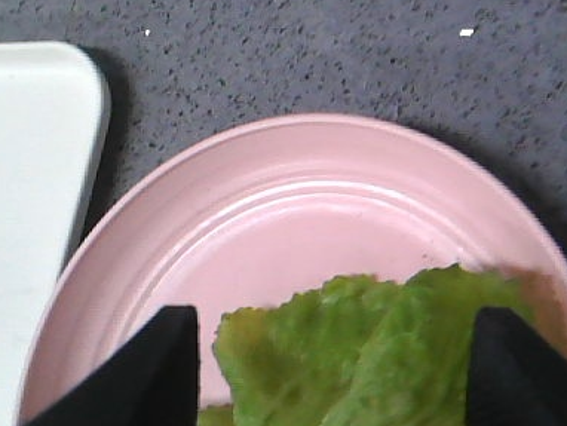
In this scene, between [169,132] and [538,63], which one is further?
[169,132]

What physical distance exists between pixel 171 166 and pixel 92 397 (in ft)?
0.607

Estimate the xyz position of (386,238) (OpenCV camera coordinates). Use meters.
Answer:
(0.036, 0.009, 0.252)

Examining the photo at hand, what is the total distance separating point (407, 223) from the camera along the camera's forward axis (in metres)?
0.247

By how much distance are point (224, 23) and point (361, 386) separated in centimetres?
17.1

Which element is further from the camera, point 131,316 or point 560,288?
point 131,316

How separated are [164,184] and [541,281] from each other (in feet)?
0.449

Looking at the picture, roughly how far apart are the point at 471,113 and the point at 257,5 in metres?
0.109

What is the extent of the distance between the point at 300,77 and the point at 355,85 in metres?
0.024

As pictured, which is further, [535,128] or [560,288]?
[535,128]

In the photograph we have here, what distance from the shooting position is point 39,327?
0.270m

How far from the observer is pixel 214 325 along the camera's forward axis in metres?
0.273

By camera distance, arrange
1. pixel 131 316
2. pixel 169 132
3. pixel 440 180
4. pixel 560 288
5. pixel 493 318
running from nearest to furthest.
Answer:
pixel 493 318
pixel 560 288
pixel 440 180
pixel 131 316
pixel 169 132

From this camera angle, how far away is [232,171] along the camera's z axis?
0.883 feet

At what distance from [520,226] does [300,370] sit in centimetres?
8.4

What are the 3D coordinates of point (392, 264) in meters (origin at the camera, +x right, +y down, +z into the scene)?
(0.037, 0.018, 0.250)

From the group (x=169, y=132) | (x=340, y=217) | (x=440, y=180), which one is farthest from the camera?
(x=169, y=132)

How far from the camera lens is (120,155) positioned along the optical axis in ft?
1.032

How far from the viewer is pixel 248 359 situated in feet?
0.806

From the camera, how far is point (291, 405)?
0.773ft

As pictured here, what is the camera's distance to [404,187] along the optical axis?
0.805ft

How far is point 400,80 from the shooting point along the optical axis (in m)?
0.273

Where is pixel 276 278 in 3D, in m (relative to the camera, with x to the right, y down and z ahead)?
(-0.002, 0.024, 0.267)
